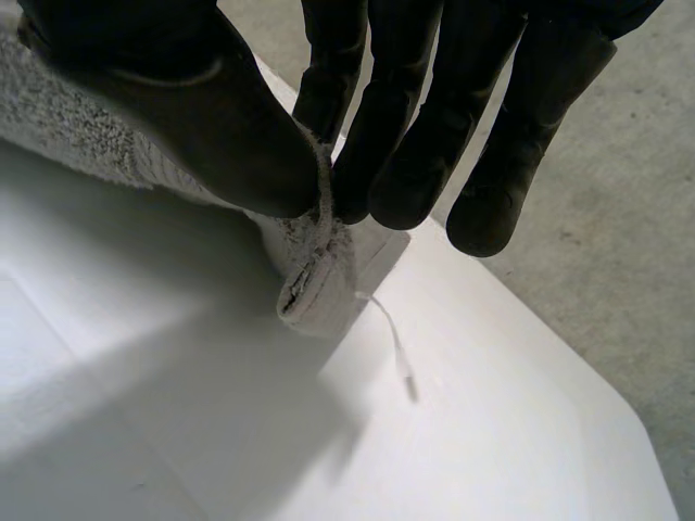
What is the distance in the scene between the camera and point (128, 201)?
24.1 centimetres

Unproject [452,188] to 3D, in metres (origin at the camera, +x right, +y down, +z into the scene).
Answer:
(0.158, -0.100, 0.622)

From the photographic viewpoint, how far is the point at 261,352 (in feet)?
0.723

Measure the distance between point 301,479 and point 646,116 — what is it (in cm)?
57.0

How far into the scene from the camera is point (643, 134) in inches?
20.28

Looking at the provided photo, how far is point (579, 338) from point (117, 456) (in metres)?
0.609

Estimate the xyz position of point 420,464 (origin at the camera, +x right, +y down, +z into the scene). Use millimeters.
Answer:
(43, 114, 235)

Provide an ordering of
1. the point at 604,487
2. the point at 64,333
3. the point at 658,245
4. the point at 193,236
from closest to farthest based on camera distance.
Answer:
the point at 64,333 < the point at 193,236 < the point at 604,487 < the point at 658,245

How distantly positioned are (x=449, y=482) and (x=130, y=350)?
7.16 inches

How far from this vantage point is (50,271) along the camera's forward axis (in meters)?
0.179

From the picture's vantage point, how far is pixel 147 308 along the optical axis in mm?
196

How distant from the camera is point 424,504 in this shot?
0.214 meters

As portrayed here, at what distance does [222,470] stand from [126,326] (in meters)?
0.073

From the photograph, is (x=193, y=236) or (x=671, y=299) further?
(x=671, y=299)

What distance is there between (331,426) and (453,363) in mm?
160

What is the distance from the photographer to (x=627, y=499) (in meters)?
0.367

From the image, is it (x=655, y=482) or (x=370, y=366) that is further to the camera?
(x=655, y=482)

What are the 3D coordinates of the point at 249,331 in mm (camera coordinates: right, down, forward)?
(-50, 39, 226)

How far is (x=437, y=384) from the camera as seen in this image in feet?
0.998

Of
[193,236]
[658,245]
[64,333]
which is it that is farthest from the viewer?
[658,245]

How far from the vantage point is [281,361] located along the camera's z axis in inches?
8.84

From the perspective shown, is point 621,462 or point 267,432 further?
point 621,462

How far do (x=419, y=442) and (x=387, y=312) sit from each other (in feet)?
0.358
